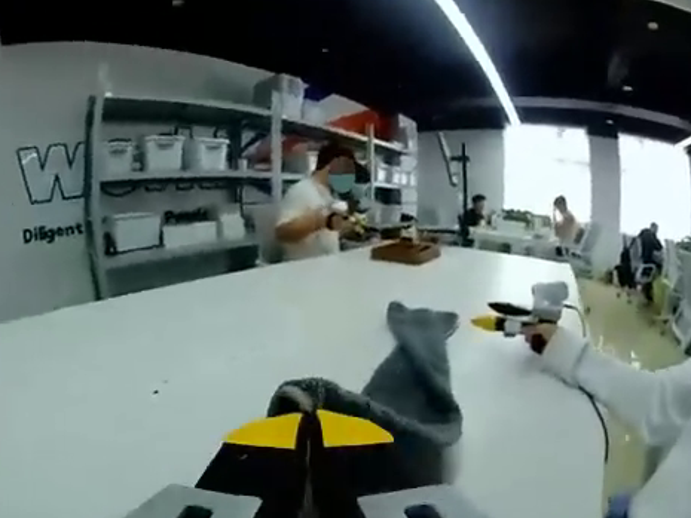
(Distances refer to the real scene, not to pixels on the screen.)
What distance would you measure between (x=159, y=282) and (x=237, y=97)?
2025 mm

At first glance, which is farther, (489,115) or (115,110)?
(489,115)

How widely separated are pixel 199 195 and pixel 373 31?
239.7 centimetres

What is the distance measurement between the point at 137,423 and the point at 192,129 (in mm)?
2840

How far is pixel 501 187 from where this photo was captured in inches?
205.39

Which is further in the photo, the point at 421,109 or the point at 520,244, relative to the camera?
the point at 421,109

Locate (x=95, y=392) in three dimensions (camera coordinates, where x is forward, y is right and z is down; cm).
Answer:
(34.4, -38.3, 20.8)

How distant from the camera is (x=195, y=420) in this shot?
0.34m

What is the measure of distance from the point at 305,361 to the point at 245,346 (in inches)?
5.18

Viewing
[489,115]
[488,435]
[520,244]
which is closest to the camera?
[488,435]

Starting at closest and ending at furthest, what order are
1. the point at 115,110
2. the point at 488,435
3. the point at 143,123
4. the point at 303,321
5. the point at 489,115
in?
the point at 488,435 < the point at 303,321 < the point at 115,110 < the point at 143,123 < the point at 489,115

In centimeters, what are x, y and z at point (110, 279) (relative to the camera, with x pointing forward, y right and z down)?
(198.4, -183.8, 14.7)

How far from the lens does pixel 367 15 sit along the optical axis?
2.27m

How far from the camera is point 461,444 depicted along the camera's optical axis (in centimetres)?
31.9

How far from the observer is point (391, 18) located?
233.1 centimetres

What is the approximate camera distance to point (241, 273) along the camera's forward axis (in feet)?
3.77

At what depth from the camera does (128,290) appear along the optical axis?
6.968ft

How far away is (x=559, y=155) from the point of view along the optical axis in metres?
4.39

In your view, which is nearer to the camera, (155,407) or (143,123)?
(155,407)

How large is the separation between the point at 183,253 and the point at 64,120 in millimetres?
1536

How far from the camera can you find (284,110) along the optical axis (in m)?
2.67

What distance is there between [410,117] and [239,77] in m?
3.69

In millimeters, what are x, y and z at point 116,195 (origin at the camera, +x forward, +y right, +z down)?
(2035, -1832, -552)
